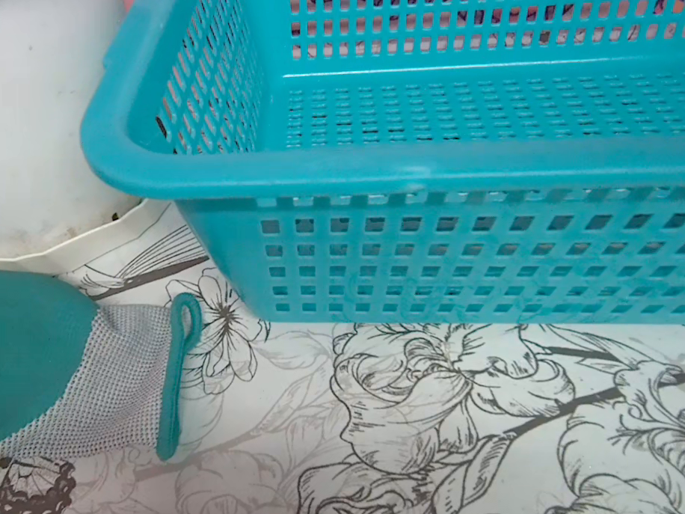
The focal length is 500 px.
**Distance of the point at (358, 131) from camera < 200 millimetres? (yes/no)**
no

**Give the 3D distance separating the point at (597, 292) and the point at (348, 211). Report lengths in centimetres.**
10.4

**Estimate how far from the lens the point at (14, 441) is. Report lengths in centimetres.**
17.2

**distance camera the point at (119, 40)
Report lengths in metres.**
0.168

